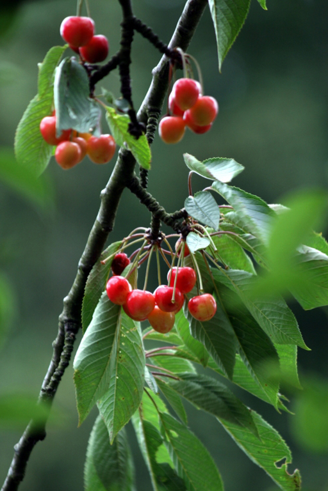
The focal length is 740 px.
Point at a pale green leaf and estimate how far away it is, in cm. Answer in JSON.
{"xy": [129, 139], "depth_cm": 41.6}
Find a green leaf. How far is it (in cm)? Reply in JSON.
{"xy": [33, 116], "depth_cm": 45.7}
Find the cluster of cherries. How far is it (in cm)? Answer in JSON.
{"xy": [159, 298], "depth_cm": 49.3}
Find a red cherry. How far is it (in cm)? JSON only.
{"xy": [77, 31], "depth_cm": 41.3}
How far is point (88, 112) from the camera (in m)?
0.41
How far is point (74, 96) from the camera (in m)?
0.41
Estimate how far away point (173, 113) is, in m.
0.45
